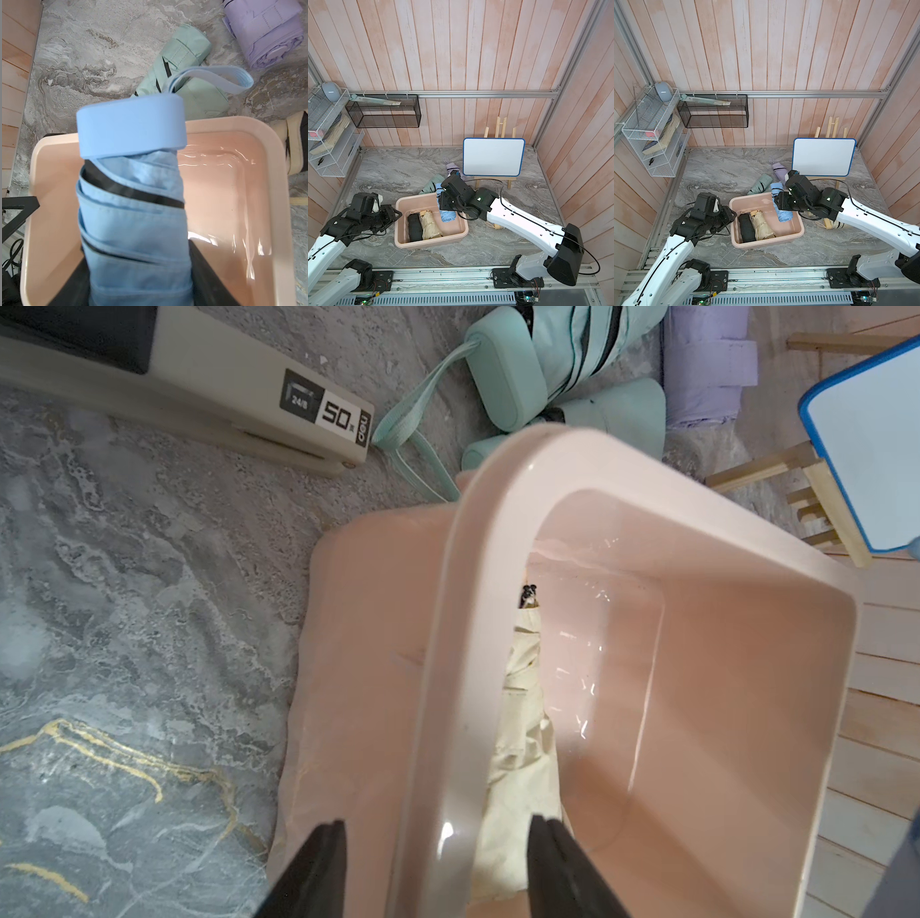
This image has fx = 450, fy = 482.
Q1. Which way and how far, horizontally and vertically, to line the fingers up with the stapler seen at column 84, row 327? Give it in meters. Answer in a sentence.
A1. The move is 0.088 m to the left and 0.091 m up.

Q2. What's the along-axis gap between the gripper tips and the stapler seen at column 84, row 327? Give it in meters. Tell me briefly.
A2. 0.065 m ahead.

